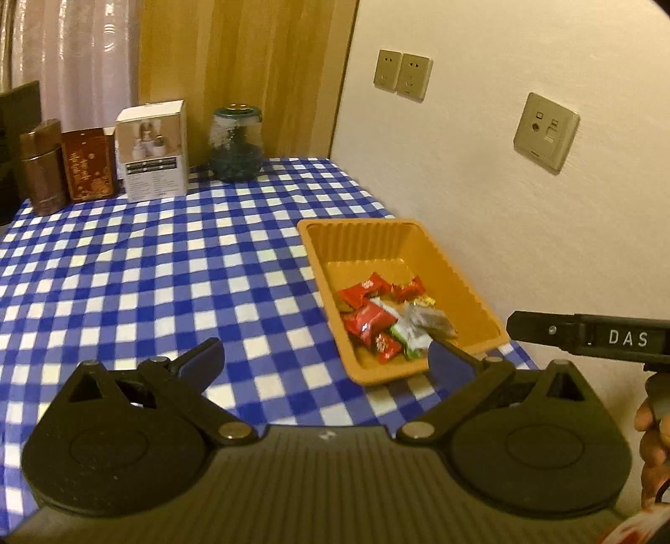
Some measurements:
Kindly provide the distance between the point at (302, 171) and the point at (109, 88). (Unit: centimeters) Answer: around 117.5 centimetres
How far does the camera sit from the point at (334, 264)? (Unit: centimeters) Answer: around 49.8 centimetres
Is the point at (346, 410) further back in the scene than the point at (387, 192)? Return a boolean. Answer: false
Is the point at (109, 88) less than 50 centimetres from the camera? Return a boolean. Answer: false
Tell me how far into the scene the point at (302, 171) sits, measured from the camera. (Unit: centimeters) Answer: around 76.9 centimetres
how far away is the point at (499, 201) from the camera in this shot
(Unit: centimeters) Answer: around 41.8 centimetres
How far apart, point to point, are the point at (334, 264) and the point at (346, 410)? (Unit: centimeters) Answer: around 24.6 centimetres
